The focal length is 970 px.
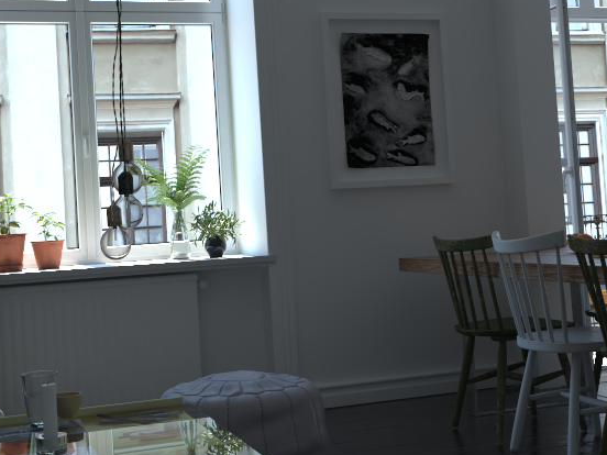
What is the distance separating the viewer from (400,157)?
4970 millimetres

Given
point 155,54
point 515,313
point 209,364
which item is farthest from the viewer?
point 155,54

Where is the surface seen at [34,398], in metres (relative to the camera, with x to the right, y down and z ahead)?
(-0.74, 0.47, 2.66)

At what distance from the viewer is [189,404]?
7549 mm

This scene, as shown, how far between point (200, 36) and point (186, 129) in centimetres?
51

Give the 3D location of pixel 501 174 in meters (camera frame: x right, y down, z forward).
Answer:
(1.05, -0.29, 5.16)

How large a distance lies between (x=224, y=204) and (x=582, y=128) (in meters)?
11.2

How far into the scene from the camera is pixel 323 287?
4822mm

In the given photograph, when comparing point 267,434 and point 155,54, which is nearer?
point 267,434

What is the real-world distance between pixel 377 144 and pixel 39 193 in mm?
1731

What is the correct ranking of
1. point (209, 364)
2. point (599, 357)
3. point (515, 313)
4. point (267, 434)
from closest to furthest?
point (267, 434)
point (515, 313)
point (599, 357)
point (209, 364)

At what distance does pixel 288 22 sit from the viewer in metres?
4.78

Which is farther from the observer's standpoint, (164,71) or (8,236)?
(164,71)

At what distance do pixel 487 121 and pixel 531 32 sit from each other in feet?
1.68

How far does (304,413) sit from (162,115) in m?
2.24

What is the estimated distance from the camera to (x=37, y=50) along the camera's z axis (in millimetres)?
4853

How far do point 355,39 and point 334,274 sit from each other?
1.20 meters

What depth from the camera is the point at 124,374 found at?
452 cm

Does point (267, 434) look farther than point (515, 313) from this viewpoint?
No

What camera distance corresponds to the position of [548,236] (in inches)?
134

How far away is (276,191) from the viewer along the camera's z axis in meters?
4.72

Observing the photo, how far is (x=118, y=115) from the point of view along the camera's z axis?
16.3ft

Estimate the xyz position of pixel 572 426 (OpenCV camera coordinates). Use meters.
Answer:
(0.93, 0.69, 3.42)
